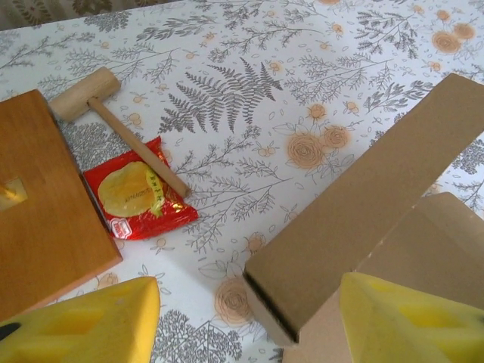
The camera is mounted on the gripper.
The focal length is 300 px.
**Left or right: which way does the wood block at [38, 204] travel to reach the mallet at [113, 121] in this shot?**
Right

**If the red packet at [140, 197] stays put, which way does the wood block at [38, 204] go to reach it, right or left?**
Right

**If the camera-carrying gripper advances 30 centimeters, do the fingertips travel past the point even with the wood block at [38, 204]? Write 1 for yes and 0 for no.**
1

